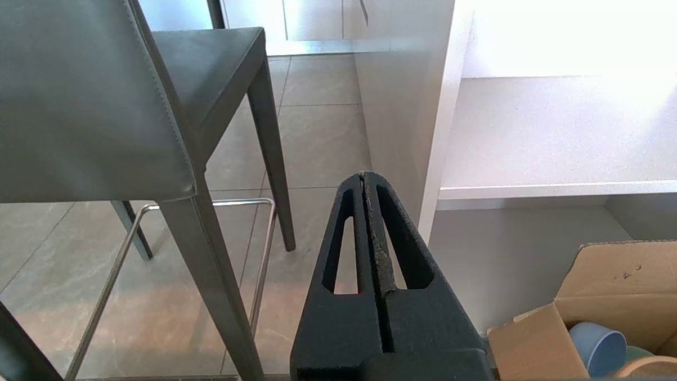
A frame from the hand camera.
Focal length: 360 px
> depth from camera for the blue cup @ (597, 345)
515 mm
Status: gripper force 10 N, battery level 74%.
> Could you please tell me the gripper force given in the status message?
10 N
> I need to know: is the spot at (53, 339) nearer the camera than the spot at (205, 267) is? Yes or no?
No
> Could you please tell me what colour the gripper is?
The gripper is black.
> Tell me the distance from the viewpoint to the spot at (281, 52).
2007 mm
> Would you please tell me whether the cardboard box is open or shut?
The cardboard box is open.
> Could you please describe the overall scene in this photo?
The photo looks down past a gripper at a tiled floor, with a tall seat with a metal footrest on the left. On the right is a shelving unit, with a box holding a few rounded, cup-like items in front of its lower part. Light-coloured panels can be seen in the background.
